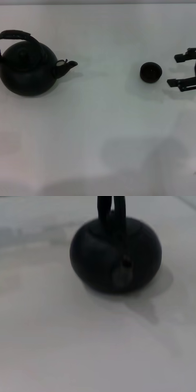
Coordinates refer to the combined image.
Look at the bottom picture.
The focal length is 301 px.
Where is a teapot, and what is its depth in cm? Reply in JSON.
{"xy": [116, 255], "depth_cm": 37.5}
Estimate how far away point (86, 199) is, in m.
0.730
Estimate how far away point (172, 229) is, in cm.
59.8
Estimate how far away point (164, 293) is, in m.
0.428
